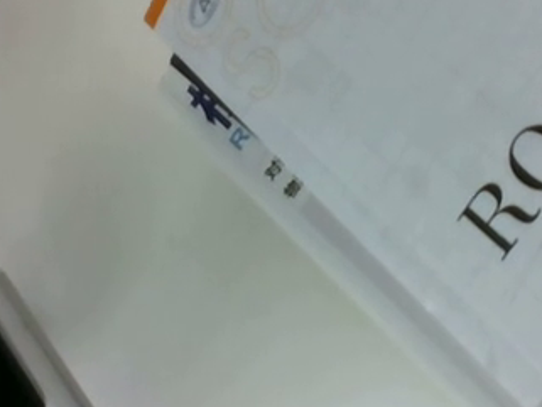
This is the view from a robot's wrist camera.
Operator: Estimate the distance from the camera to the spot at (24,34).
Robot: 48.6 cm
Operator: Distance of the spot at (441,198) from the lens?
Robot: 25.5 cm
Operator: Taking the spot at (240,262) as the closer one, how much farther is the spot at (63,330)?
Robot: 7.0 cm
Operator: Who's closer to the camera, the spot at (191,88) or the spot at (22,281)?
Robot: The spot at (191,88)
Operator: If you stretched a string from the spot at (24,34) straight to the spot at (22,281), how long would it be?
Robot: 11.5 cm
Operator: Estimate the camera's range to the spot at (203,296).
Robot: 38.0 cm
